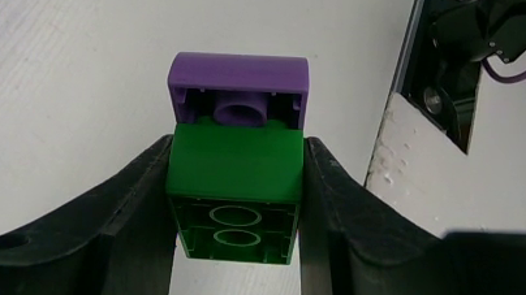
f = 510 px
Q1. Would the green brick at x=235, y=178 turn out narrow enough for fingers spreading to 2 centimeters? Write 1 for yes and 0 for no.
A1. 0

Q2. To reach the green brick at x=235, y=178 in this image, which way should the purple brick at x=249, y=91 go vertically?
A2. Down.

